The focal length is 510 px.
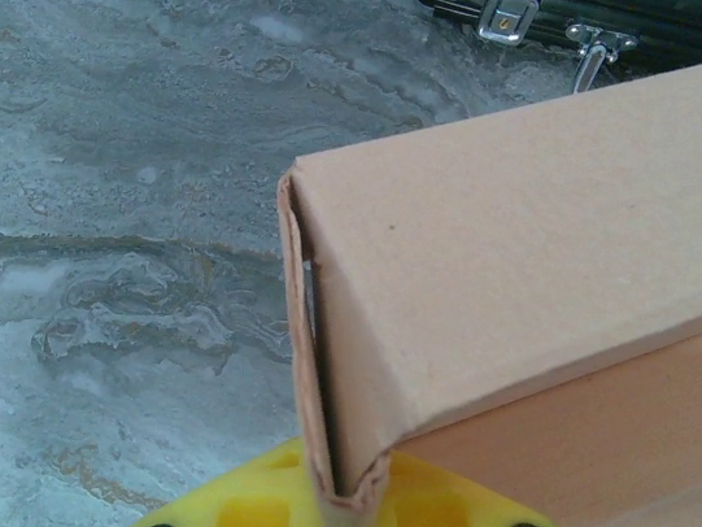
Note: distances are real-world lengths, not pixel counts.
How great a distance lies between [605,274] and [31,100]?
0.33m

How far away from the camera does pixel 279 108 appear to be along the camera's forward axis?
28.9 centimetres

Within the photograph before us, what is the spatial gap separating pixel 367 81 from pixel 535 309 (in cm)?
25.5

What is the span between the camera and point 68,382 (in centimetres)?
25.3

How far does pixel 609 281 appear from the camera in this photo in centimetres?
6.7

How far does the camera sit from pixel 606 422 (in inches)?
5.74

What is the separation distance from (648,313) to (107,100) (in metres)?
0.30

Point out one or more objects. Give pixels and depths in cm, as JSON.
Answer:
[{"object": "paper box", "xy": [522, 268], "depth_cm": 6.7}]

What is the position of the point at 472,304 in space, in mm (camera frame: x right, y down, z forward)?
(15, 5, 63)

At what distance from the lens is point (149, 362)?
256 millimetres

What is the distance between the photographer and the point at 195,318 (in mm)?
262

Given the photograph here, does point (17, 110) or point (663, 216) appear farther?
point (17, 110)

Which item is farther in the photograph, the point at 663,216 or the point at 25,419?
the point at 25,419

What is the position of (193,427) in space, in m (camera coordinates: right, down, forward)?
(-0.079, 0.082, 0.249)

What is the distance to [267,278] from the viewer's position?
267 mm

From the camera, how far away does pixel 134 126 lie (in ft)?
0.94

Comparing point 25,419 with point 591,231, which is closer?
point 591,231

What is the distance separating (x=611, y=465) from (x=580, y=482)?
11mm
